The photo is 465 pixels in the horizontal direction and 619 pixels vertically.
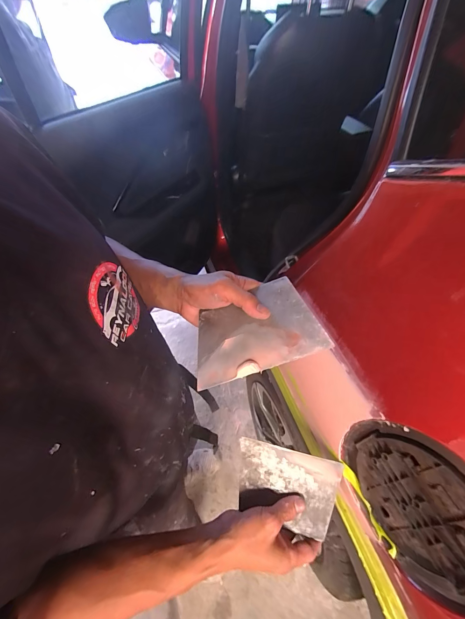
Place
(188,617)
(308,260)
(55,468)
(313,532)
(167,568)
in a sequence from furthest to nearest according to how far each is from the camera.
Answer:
(188,617)
(308,260)
(313,532)
(167,568)
(55,468)

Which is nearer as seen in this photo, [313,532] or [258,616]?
[313,532]

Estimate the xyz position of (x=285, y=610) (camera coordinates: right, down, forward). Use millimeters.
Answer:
(181, 1038, 923)

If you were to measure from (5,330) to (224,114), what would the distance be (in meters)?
1.174

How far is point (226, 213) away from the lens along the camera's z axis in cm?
163.8

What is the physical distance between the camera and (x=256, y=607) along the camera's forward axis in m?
0.931

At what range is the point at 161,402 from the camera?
322 mm

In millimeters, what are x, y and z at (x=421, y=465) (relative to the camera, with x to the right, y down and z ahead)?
(203, 168, 289)

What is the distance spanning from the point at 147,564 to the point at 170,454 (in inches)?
4.32

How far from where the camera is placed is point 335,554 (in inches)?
22.72

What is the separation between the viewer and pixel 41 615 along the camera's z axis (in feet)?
0.842

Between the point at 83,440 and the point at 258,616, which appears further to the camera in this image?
the point at 258,616

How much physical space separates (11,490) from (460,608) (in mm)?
414

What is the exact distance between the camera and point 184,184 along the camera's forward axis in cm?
96.6

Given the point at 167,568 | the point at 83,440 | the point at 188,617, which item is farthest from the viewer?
the point at 188,617

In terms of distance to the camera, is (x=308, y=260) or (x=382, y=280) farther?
(x=382, y=280)

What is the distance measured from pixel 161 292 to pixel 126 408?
0.146 m

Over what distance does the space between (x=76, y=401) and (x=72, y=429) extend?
0.84 inches

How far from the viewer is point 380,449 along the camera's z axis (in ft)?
1.078

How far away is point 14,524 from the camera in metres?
0.171

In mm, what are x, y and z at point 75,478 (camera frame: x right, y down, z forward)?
(-123, 134, 211)

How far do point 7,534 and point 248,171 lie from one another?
61.71 inches

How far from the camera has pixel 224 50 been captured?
0.913m
